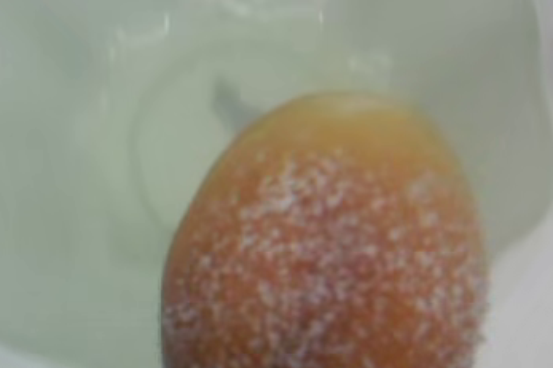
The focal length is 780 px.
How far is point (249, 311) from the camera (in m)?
0.091
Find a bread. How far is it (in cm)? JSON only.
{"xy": [324, 354], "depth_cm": 8.9}
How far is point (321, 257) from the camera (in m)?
0.091
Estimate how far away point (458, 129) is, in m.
0.297
